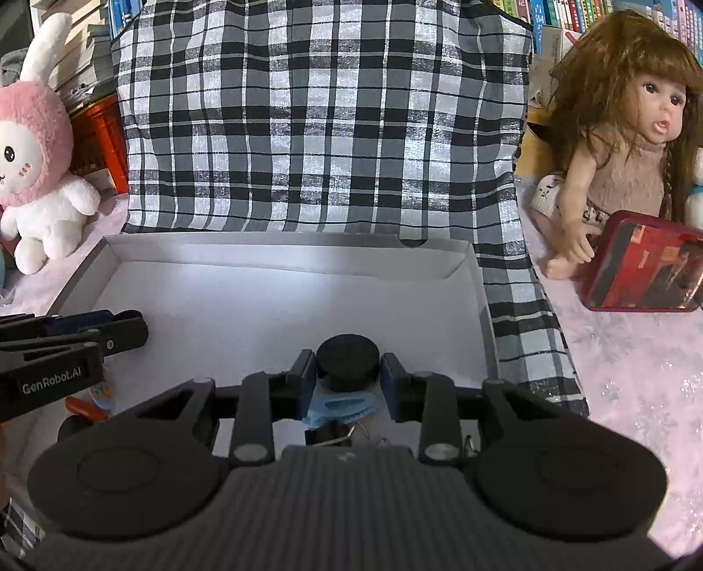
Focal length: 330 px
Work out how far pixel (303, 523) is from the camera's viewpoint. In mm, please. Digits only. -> 39
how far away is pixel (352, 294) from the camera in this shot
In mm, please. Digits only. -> 211
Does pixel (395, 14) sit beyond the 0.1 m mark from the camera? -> Yes.
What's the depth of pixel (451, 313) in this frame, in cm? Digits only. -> 19.4
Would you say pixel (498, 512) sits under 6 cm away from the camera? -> Yes.
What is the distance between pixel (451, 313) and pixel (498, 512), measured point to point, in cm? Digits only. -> 16.1
